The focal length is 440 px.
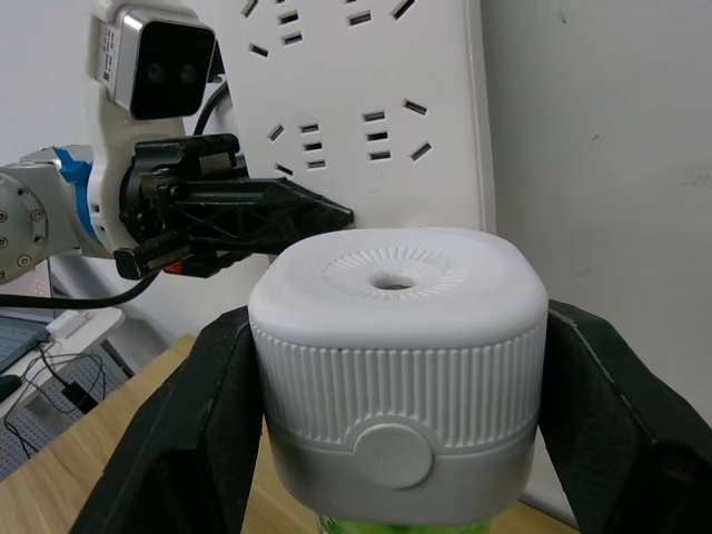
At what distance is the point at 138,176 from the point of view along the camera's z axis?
181mm

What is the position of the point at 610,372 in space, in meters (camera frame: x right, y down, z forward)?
(0.038, 0.016, 0.065)

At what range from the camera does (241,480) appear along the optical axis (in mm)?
73

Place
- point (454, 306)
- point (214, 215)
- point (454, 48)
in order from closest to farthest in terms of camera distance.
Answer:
point (454, 306) → point (454, 48) → point (214, 215)

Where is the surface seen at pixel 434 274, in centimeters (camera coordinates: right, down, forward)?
(1.5, 0.1, 8.7)

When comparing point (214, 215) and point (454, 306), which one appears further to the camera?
point (214, 215)

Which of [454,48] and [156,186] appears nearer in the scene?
[454,48]

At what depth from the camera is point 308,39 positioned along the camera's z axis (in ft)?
0.43

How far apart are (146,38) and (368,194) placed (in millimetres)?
102

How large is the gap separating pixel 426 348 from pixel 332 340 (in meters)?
0.01

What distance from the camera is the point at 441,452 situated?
71 millimetres

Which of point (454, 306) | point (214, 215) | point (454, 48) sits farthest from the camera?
point (214, 215)

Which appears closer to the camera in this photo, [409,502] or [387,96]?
[409,502]

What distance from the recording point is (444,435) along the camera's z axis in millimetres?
70

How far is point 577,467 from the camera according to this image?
0.07 meters

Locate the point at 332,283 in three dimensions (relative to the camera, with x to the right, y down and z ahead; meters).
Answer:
(-0.005, 0.003, 0.084)

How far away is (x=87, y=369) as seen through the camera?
83.4cm

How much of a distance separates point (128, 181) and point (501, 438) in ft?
0.59

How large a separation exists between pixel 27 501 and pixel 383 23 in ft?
2.10

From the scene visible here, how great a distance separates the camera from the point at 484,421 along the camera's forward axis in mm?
70

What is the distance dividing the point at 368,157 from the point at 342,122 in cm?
1.4

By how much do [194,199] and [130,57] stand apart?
58 mm

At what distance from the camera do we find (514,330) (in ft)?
0.22
